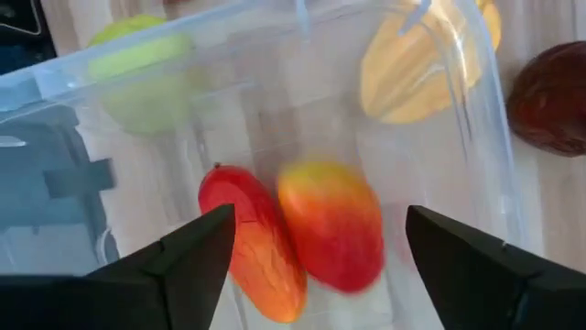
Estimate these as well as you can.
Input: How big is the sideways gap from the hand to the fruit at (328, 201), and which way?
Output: 1.1 cm right
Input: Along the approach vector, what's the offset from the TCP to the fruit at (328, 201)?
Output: 6.9 cm
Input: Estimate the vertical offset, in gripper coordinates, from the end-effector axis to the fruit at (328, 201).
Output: 2.9 cm down
